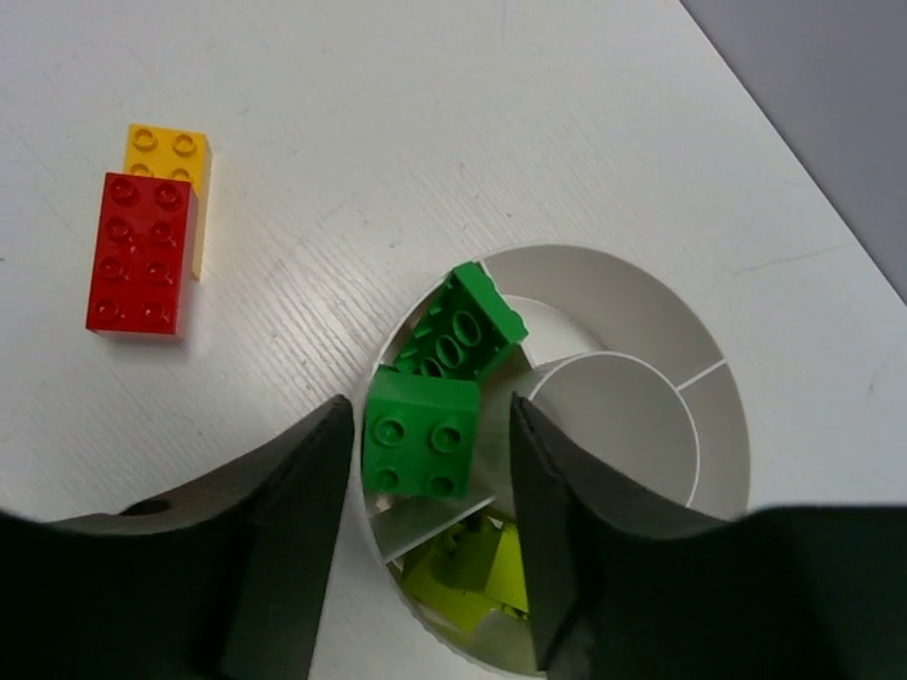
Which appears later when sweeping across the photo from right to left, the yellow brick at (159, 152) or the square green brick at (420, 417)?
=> the yellow brick
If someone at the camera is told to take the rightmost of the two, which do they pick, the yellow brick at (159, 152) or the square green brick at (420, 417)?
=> the square green brick
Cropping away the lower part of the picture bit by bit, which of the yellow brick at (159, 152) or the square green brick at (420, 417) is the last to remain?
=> the yellow brick
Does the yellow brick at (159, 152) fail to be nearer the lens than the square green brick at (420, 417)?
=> yes
